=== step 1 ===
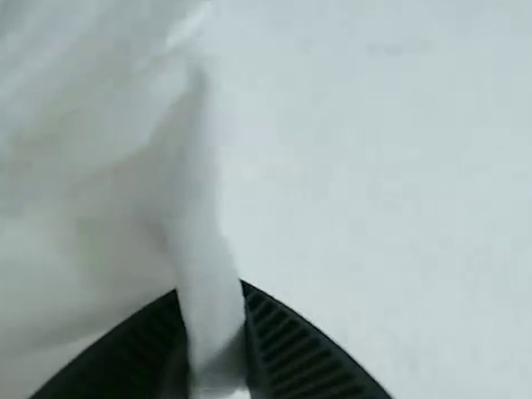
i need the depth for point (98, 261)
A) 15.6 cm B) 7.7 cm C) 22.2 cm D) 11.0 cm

A) 15.6 cm

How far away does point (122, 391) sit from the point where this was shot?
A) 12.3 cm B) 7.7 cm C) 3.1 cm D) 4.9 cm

B) 7.7 cm

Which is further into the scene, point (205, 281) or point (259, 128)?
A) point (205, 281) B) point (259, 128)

B) point (259, 128)

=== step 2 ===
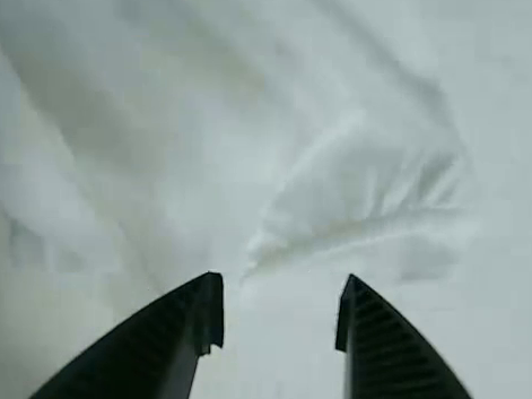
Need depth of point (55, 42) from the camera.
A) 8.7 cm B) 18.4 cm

B) 18.4 cm

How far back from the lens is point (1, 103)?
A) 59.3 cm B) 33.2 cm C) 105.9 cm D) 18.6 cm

D) 18.6 cm

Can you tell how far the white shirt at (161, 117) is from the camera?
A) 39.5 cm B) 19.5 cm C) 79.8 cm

B) 19.5 cm

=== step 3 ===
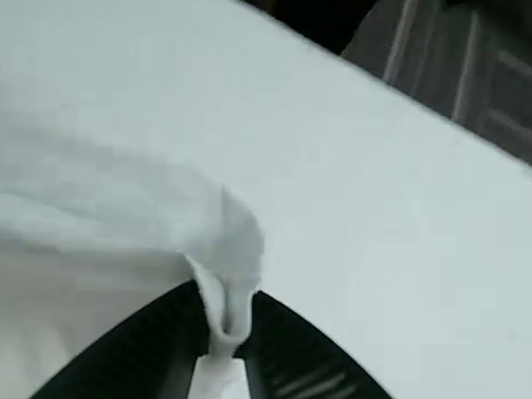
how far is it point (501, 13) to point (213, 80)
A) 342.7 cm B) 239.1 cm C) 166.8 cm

C) 166.8 cm

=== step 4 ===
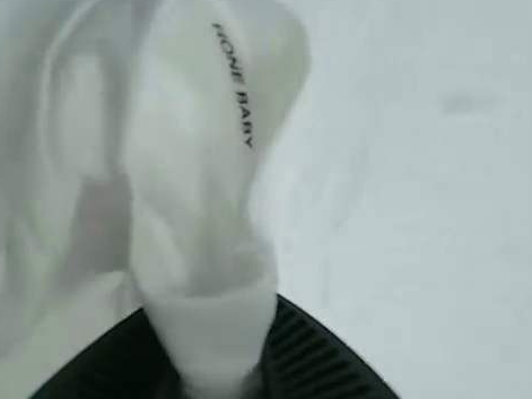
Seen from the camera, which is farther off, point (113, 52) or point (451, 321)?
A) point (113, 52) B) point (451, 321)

B) point (451, 321)

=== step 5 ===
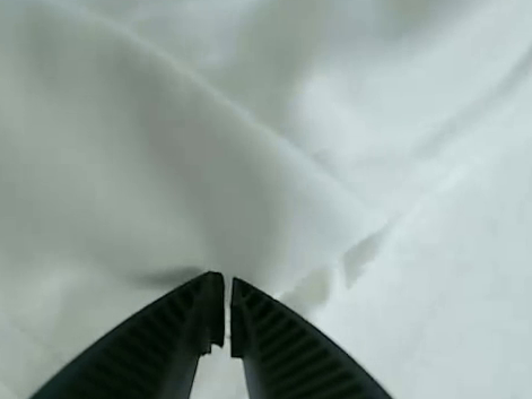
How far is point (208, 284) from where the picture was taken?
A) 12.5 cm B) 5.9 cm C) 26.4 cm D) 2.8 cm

A) 12.5 cm

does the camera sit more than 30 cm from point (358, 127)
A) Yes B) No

B) No

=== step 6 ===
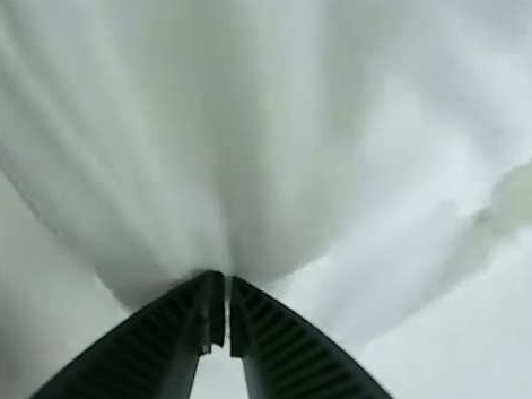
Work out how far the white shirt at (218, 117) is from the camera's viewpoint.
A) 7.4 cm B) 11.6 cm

B) 11.6 cm

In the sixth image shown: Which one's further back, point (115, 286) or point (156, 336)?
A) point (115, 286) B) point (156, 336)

A) point (115, 286)

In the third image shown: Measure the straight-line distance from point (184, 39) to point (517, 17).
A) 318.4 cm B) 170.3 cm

B) 170.3 cm

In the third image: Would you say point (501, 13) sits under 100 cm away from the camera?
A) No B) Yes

A) No

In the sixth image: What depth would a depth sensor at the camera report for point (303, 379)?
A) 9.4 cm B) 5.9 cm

A) 9.4 cm

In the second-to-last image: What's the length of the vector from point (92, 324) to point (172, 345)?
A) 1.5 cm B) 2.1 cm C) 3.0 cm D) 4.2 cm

D) 4.2 cm

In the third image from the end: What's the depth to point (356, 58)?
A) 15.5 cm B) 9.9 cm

A) 15.5 cm

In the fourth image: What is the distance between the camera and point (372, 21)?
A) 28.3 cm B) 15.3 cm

B) 15.3 cm

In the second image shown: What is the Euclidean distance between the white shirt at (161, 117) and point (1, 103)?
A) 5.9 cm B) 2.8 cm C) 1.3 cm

A) 5.9 cm

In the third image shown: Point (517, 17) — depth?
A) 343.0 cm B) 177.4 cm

B) 177.4 cm

